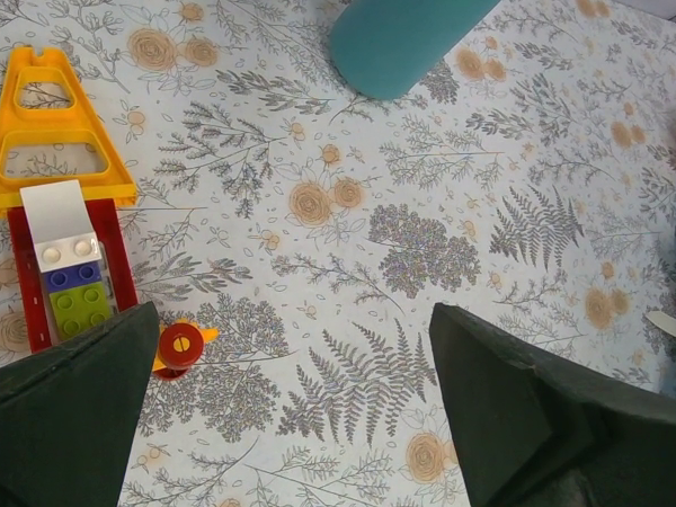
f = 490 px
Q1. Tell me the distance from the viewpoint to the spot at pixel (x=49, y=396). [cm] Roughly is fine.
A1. roughly 8 centimetres

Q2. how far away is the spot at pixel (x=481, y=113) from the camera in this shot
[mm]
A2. roughly 558 millimetres

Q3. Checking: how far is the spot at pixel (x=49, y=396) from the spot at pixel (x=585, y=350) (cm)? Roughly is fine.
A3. roughly 56 centimetres

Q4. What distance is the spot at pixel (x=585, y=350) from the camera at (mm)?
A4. roughly 542 millimetres

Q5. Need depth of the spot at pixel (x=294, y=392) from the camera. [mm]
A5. roughly 374 millimetres

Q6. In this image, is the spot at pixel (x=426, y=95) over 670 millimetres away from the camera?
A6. no

